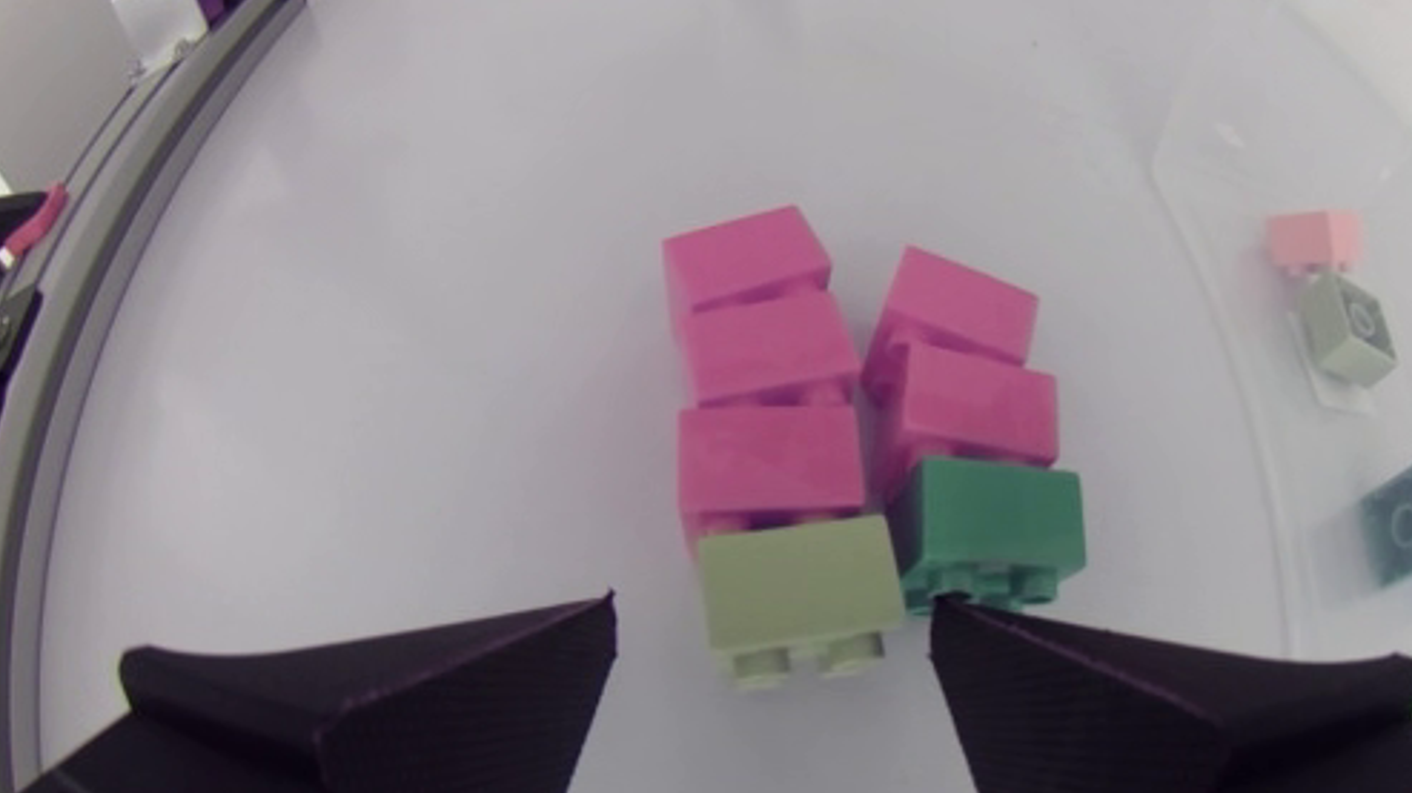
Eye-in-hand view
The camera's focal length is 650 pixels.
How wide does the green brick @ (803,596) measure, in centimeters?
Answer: 2.0 centimeters
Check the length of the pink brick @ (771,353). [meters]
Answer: 0.031 meters
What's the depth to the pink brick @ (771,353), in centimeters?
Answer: 12.2 centimeters
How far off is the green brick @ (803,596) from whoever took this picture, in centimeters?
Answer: 10.2 centimeters
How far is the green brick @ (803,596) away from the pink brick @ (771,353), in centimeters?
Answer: 4.6 centimeters
